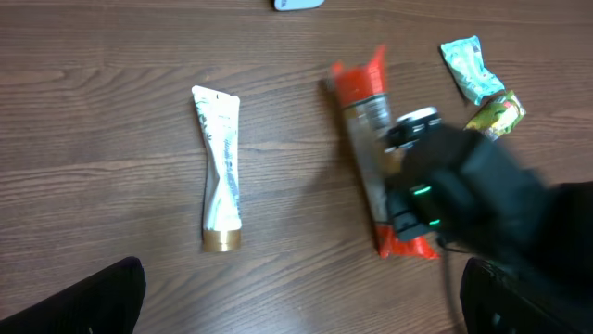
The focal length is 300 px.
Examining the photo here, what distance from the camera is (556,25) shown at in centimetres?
68.5

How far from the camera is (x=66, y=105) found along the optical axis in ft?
1.240

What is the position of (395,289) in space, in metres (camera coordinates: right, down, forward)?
(0.157, 0.196, 0.482)

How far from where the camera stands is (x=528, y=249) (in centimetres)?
20.3

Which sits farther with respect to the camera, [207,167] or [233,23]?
[233,23]

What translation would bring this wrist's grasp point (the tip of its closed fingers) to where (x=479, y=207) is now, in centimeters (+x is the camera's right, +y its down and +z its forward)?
(12.8, -0.6, 11.4)

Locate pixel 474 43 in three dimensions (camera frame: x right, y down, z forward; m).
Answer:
(0.330, -0.232, 0.554)

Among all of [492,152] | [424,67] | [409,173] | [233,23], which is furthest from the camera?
[424,67]

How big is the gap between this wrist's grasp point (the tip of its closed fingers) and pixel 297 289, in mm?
370

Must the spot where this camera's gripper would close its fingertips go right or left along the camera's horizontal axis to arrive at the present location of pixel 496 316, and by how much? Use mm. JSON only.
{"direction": "right", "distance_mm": 51}

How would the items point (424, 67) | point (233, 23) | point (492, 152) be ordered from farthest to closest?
1. point (424, 67)
2. point (233, 23)
3. point (492, 152)

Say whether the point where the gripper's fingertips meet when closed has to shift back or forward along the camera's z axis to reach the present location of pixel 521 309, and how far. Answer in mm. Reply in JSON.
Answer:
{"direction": "back", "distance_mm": 25}

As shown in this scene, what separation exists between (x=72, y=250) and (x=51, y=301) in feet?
1.226

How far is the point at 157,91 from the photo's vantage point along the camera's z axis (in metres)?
0.413

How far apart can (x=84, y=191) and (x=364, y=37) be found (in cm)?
48.6

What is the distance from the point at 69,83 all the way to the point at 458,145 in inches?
17.69

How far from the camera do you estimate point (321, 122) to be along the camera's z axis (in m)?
0.480

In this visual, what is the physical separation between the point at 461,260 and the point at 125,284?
1.878ft

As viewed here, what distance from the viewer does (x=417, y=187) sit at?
0.741ft

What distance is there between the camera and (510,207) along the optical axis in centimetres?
20.2

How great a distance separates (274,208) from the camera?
1.446ft

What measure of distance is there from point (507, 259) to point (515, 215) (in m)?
0.032

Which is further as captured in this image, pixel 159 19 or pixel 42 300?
pixel 159 19

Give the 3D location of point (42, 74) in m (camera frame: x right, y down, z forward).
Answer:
(-0.321, -0.117, 0.374)

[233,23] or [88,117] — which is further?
[233,23]

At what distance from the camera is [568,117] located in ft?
2.153

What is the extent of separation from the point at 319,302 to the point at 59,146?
40.5cm
